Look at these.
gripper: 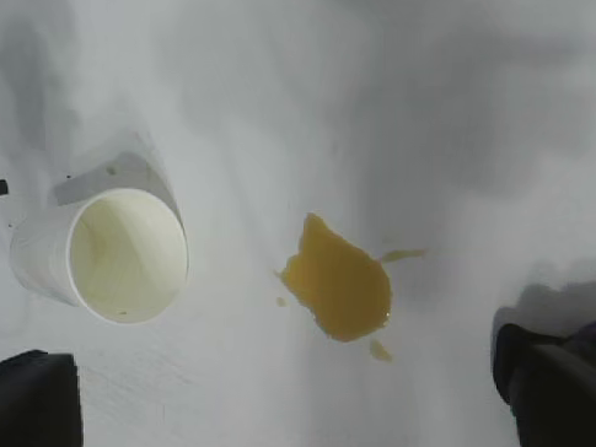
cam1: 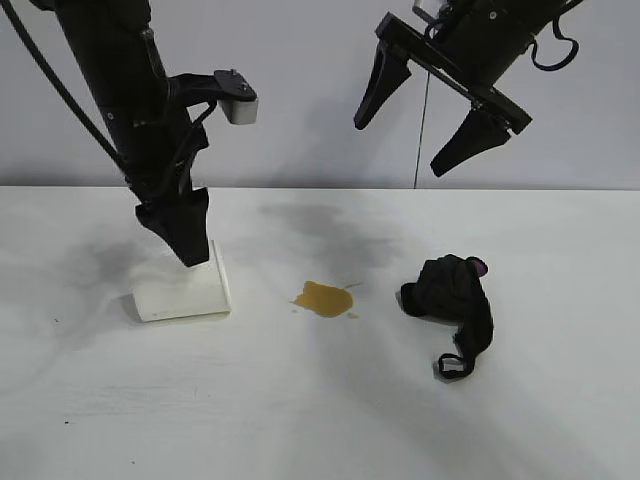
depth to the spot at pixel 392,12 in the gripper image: 25.7 centimetres.
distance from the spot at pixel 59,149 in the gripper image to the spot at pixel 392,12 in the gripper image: 21.6 centimetres.
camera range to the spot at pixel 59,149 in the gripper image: 37.1 centimetres.
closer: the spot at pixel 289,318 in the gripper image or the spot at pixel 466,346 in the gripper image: The spot at pixel 466,346 in the gripper image.
